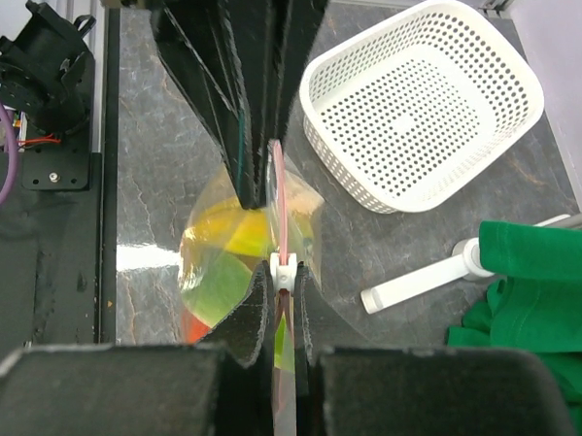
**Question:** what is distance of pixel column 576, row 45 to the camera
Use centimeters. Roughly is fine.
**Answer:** I'd say 63 cm.

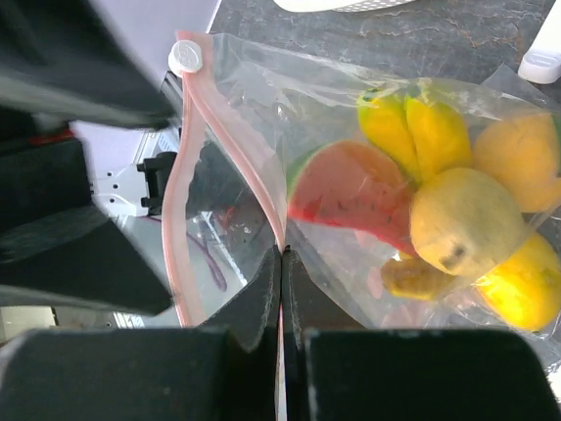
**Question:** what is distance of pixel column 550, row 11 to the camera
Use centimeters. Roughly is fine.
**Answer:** I'd say 31 cm.

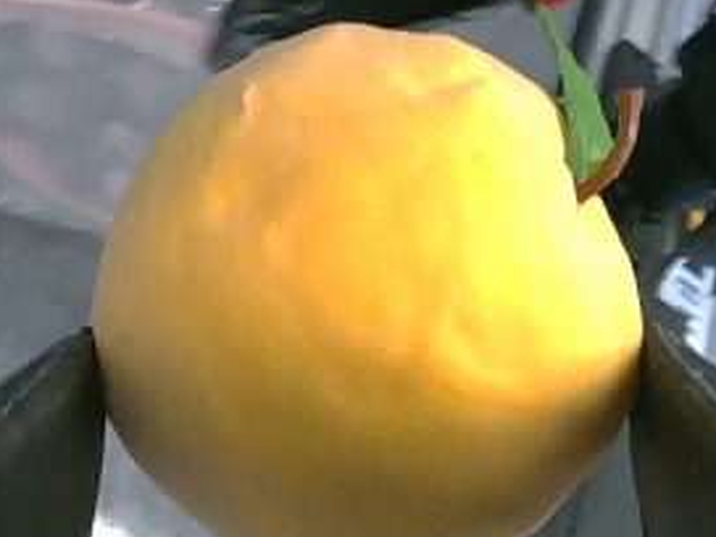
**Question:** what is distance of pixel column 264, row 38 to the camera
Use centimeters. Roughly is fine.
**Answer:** I'd say 27 cm.

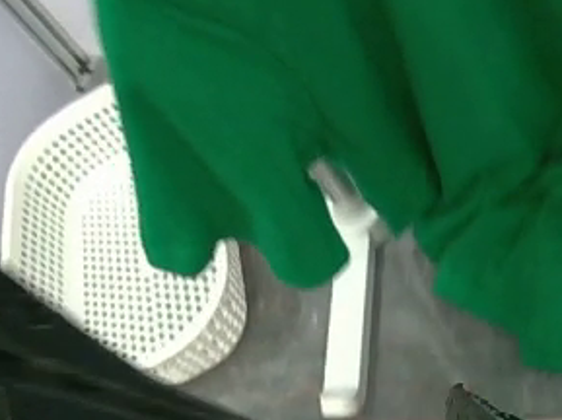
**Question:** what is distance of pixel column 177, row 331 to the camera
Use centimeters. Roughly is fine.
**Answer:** I'd say 70 cm.

